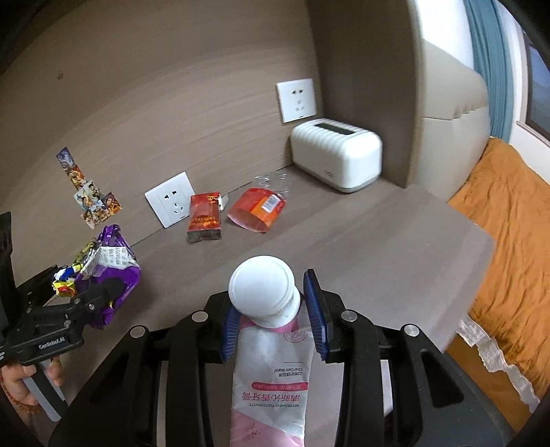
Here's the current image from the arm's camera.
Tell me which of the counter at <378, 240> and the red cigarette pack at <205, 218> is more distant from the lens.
The red cigarette pack.
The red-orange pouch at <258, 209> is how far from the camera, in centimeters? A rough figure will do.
Roughly 30 cm.
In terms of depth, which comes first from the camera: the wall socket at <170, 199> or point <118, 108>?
Looks like point <118, 108>.
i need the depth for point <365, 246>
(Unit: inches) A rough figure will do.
10 in or so.
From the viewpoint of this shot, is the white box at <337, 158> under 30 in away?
Yes
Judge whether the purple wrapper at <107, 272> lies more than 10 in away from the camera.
No
